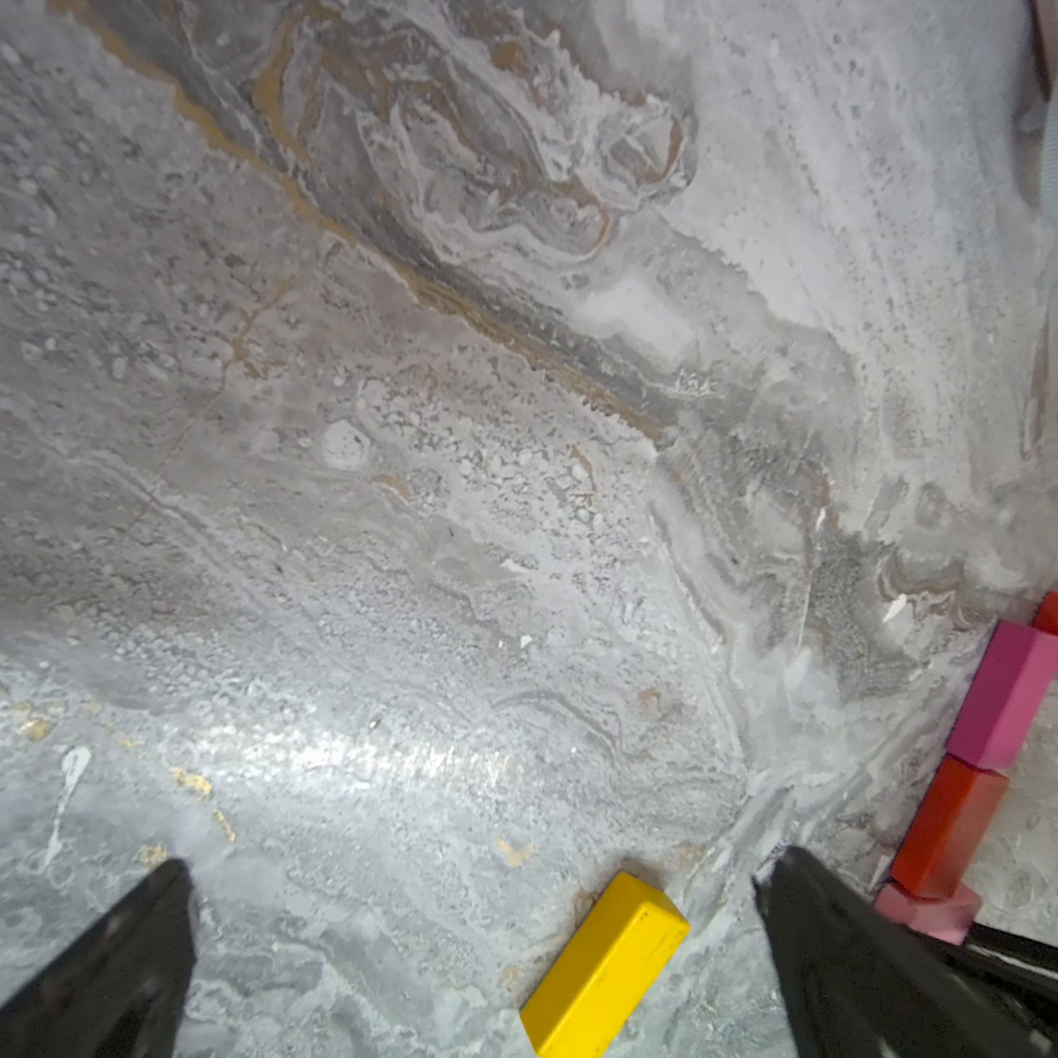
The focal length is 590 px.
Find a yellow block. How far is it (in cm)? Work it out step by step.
Position in the image: (613, 960)
Edge pixels: (564, 949), (639, 1001)
Apparent span = √((639 - 564)² + (1001 - 949)²) = 91 px
Actual span ≈ 3.2 cm
Distance = focal length × actual span / apparent span = 590 × 3.2 / 91 = 20.7 cm
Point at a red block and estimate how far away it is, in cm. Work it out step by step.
Position in the image: (959, 806)
Edge pixels: (916, 896), (977, 769)
Apparent span = √((977 - 916)² + (896 - 769)²) = 141 px
Actual span ≈ 6.1 cm
Distance = focal length × actual span / apparent span = 590 × 6.1 / 141 = 25.5 cm
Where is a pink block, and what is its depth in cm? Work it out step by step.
Position in the image: (1024, 655)
Edge pixels: (974, 764), (1035, 629)
Apparent span = √((1035 - 974)² + (764 - 629)²) = 148 px
Actual span ≈ 6.0 cm
Distance = focal length × actual span / apparent span = 590 × 6.0 / 148 = 23.9 cm
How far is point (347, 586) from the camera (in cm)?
14.0
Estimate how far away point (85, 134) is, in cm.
10.1
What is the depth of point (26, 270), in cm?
10.3
